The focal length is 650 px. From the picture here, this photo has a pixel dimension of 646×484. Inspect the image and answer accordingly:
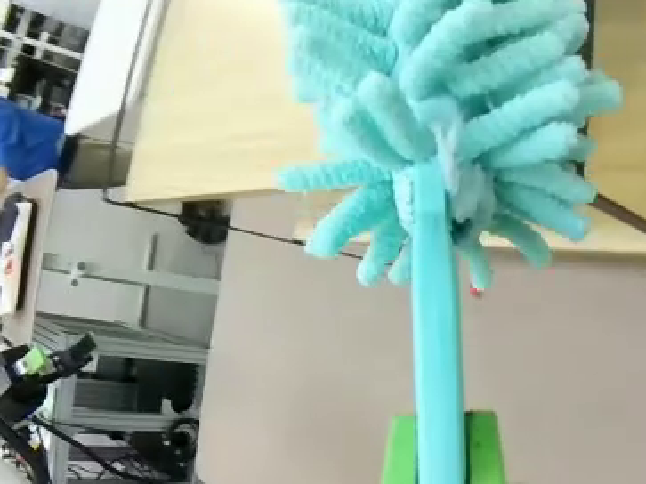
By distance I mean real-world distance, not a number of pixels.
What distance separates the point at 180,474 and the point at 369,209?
2261 millimetres

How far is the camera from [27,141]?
81.00 inches

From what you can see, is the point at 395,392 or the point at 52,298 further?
the point at 52,298

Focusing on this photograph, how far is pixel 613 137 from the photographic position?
379 mm

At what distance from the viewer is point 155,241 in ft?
9.168

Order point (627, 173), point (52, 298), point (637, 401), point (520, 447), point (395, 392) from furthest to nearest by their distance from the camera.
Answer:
1. point (52, 298)
2. point (395, 392)
3. point (520, 447)
4. point (637, 401)
5. point (627, 173)

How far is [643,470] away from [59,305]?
2.685 m

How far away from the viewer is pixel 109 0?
1.912 meters

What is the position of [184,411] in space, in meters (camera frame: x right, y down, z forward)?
(-0.506, 0.608, 2.246)

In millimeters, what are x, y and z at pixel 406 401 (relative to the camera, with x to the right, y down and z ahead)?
(89, 170, 673)

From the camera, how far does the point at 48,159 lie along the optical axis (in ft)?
6.949

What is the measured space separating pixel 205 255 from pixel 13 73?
2669 mm

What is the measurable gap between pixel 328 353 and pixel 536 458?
1.007 ft

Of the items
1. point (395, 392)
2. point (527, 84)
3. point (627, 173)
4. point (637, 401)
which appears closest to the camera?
point (527, 84)

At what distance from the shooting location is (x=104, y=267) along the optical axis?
6.822ft

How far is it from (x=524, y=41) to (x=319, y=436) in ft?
2.259

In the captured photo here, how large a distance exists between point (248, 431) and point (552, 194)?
0.794 meters

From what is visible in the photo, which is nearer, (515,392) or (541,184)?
(541,184)

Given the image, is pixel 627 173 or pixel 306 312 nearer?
pixel 627 173

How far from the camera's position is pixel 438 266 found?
0.136m

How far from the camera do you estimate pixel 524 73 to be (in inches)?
5.45

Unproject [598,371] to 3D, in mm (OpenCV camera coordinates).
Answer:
(237, 110, 514)

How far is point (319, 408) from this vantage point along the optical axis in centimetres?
77.4
